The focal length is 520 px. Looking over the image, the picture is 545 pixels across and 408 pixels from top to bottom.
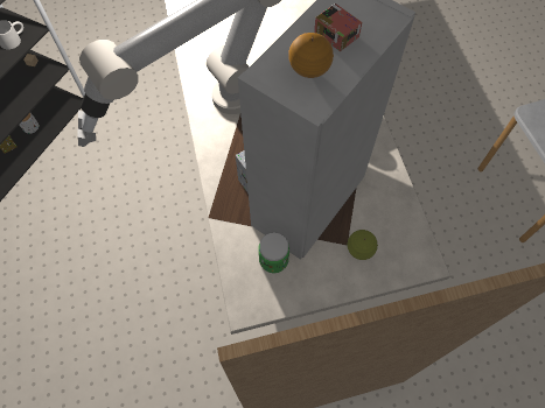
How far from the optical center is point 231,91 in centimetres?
145.0

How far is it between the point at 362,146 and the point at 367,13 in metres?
0.341

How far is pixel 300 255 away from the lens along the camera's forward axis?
1324 mm

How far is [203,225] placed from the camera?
2308 mm

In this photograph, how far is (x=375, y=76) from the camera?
91.5 cm

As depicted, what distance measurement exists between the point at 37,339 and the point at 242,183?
1208mm

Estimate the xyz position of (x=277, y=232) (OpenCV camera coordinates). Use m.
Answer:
(0.012, 0.070, 1.301)

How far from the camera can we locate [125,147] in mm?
2484

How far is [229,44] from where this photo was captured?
1366mm

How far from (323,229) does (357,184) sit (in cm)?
16.9

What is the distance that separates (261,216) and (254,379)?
414 millimetres

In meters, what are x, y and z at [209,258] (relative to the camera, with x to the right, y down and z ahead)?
(-0.265, 0.228, 2.242)

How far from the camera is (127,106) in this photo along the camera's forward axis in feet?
8.492

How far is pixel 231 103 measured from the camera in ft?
4.993

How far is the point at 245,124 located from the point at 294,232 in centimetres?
35.7

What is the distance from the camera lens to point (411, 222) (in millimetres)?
1392

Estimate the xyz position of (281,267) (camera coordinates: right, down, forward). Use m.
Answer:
(0.024, 0.157, 1.303)
